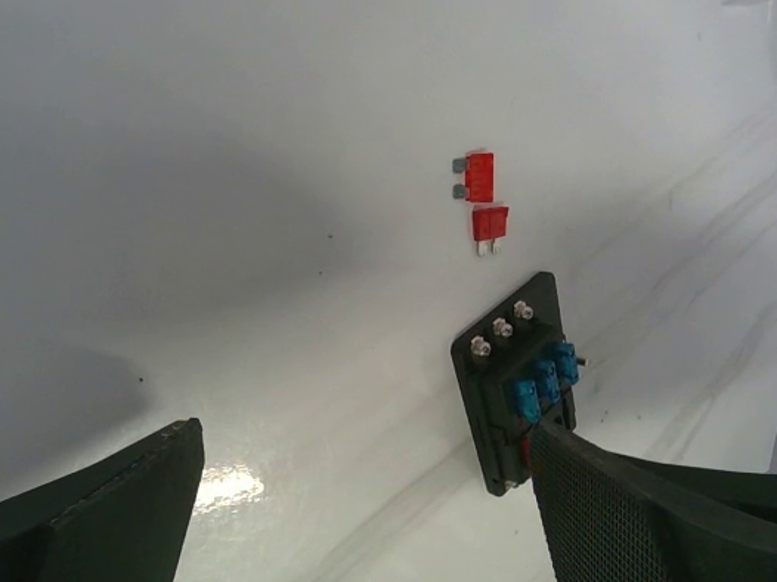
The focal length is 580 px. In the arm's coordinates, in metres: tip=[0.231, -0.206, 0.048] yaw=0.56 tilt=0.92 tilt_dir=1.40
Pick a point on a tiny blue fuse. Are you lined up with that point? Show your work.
Tiny blue fuse: pixel (563, 350)
Going straight down, the gripper lands at: (257, 390)
Offset right in the picture ~ 0.133 m
Offset up in the picture ~ -0.003 m
Picture right, in the arm's axes = (cos(yaw), sin(yaw)) = (cos(0.56), sin(0.56)) = (0.847, 0.531)
Picture up, in the arm's axes = (-sin(yaw), cos(yaw)) = (-0.531, 0.847)
Move = offset right * picture right + offset up * picture up = 0.133 * (0.847, 0.531) + (-0.003) * (-0.531, 0.847) = (0.114, 0.068) m
Goal = tip + move = (0.231, -0.206) + (0.114, 0.068) = (0.345, -0.138) m
Distance to move = sqrt(0.114**2 + 0.068**2) = 0.133 m
Lined up (within 0.02 m)? 0.133 >= 0.02, so no
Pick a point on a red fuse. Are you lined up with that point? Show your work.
Red fuse: pixel (477, 169)
Going straight down, the gripper lands at: (257, 390)
Offset right in the picture ~ 0.097 m
Offset up in the picture ~ 0.070 m
Picture right, in the arm's axes = (cos(yaw), sin(yaw)) = (cos(0.56), sin(0.56)) = (0.847, 0.531)
Picture up, in the arm's axes = (-sin(yaw), cos(yaw)) = (-0.531, 0.847)
Move = offset right * picture right + offset up * picture up = 0.097 * (0.847, 0.531) + 0.070 * (-0.531, 0.847) = (0.045, 0.111) m
Goal = tip + move = (0.231, -0.206) + (0.045, 0.111) = (0.276, -0.095) m
Distance to move = sqrt(0.045**2 + 0.111**2) = 0.120 m
Lined up (within 0.02 m)? 0.120 >= 0.02, so no
